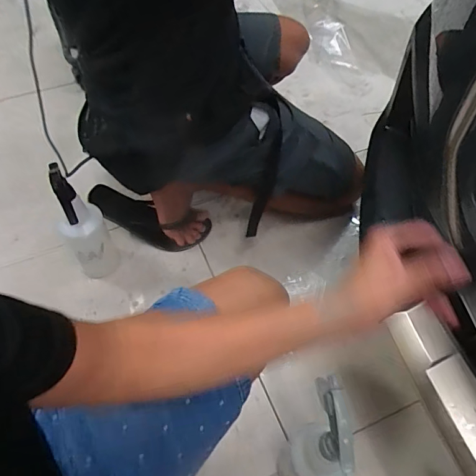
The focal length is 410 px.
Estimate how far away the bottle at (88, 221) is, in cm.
80.7
